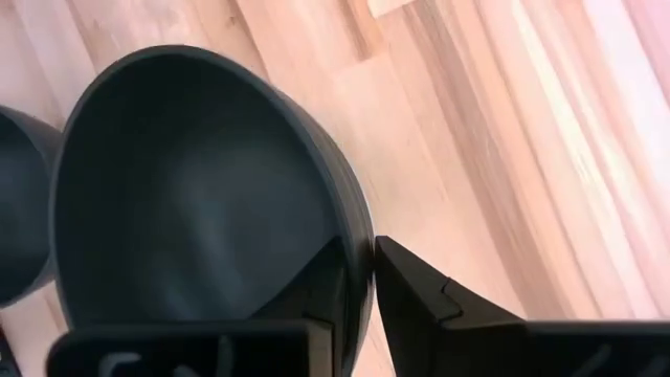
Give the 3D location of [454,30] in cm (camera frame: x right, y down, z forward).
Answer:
(9.2, -12.1, 25.5)

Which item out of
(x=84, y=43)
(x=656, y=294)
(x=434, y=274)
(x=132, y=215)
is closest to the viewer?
(x=434, y=274)

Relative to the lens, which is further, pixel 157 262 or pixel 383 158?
pixel 383 158

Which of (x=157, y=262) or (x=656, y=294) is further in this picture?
(x=656, y=294)

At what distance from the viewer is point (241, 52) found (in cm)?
27.7

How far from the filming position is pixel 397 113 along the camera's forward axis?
0.264m

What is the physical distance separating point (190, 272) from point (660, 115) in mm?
326

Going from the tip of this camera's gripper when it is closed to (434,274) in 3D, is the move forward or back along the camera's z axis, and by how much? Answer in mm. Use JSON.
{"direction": "back", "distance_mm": 31}

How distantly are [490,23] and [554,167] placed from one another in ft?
0.385

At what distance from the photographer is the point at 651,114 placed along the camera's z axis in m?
0.242

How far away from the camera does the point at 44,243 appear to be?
0.950 ft

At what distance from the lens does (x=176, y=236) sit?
16.2cm

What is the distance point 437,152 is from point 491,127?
0.044 meters

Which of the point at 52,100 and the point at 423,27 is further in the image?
the point at 52,100

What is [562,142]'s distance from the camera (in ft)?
0.820

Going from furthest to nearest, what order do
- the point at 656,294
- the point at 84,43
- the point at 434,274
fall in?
the point at 84,43 > the point at 656,294 > the point at 434,274

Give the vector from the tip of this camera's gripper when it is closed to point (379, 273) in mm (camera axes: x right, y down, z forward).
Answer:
(2, 5, -14)

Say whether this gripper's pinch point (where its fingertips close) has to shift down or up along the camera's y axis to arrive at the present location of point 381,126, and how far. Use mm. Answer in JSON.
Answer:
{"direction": "up", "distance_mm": 69}

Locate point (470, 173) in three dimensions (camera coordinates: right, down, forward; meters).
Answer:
(0.105, -0.013, 0.260)

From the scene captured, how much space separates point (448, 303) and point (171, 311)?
0.452ft

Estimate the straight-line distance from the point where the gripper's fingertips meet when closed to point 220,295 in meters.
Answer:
0.090

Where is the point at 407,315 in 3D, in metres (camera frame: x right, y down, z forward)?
(0.016, 0.028, 0.075)

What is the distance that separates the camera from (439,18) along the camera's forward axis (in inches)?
10.08

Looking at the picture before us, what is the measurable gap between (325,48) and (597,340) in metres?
0.268

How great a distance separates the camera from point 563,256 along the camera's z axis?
25.6cm

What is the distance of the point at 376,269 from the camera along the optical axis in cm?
9.9

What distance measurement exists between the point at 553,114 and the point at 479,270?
12.9cm
